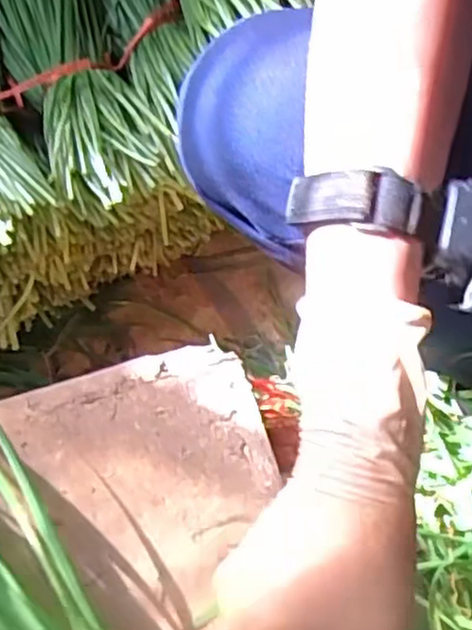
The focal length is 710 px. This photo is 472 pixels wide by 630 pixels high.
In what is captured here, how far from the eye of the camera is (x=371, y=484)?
0.274 m

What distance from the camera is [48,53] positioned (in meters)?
0.677

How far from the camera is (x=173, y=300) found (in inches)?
32.81

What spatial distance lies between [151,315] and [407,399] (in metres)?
0.559

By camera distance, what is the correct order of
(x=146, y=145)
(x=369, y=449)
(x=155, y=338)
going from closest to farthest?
(x=369, y=449) → (x=146, y=145) → (x=155, y=338)

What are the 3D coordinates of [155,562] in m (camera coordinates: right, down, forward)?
(-0.045, 0.142, 0.407)

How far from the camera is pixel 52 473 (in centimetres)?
42.7

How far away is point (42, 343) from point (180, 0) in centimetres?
39.0

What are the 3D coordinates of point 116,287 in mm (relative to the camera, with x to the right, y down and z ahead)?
(-138, -32, 838)

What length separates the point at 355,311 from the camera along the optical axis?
0.971 feet

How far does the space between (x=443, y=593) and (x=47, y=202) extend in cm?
43.6

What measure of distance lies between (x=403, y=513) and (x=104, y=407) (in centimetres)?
22.0

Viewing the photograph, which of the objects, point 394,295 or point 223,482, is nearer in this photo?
point 394,295

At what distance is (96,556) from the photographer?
40.9 centimetres

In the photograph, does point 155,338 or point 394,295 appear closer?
point 394,295

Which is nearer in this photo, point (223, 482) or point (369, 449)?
point (369, 449)

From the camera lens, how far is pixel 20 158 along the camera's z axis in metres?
0.629

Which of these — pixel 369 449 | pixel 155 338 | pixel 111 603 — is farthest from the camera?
pixel 155 338

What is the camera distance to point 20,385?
0.803 meters

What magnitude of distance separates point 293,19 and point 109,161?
297 mm

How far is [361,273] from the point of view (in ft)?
0.972

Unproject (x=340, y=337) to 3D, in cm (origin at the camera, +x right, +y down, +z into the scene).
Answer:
(4.4, 1.0, 29.9)

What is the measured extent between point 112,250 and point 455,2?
19.07 inches
